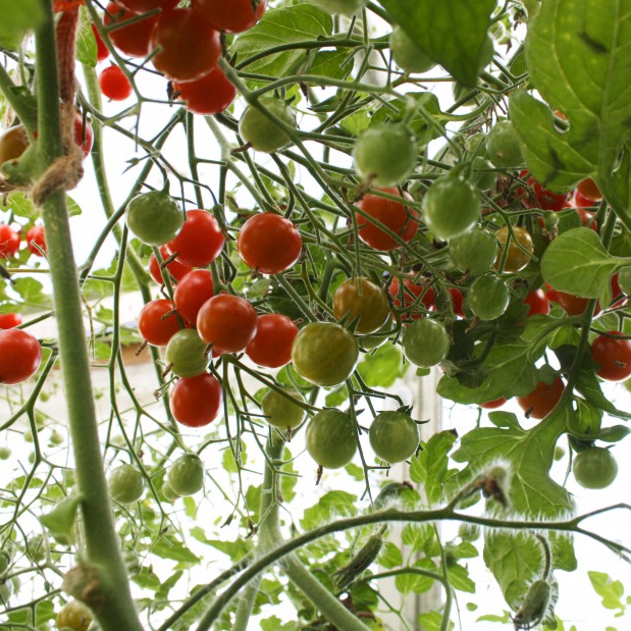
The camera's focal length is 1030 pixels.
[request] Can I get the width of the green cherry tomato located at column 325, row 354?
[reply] 2.4 centimeters
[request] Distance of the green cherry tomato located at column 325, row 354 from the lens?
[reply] 39.4 centimeters
